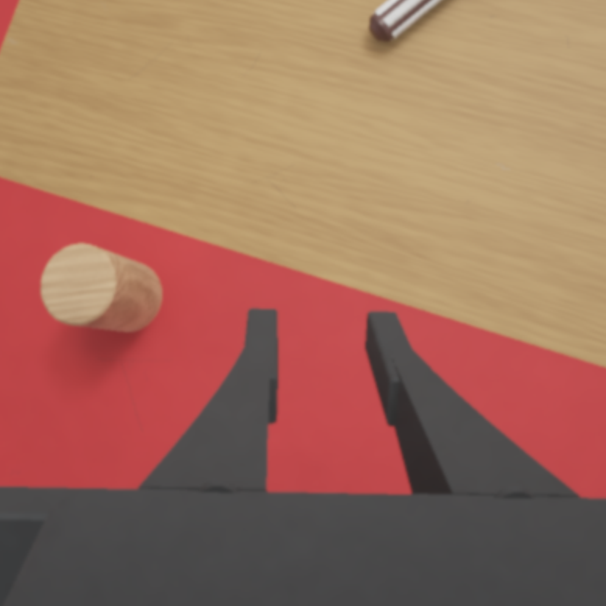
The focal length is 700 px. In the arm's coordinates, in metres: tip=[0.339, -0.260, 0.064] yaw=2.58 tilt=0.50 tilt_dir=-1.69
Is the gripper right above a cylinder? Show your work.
Cylinder: pixel (100, 290)
Where the gripper would land: (369, 346)
Gap right in the image ≈ -0.093 m
Gap up in the image ≈ 0.017 m
Image right, in the arm's axes = (cos(yaw), sin(yaw)) = (cos(2.58), sin(2.58)) = (-0.846, 0.533)
Image up, in the arm's axes = (-sin(yaw), cos(yaw)) = (-0.533, -0.846)
Move = gap right × image right + gap up × image up = -0.093 × (-0.846, 0.533) + 0.017 × (-0.533, -0.846) = (0.070, -0.064) m
Target = tip + move = (0.339, -0.260) + (0.070, -0.064) = (0.409, -0.324) m
Distance to move = √(0.070² + (-0.064)²) = 0.095 m
Lined up (within 0.02 m)? 0.095 ≥ 0.02, so no
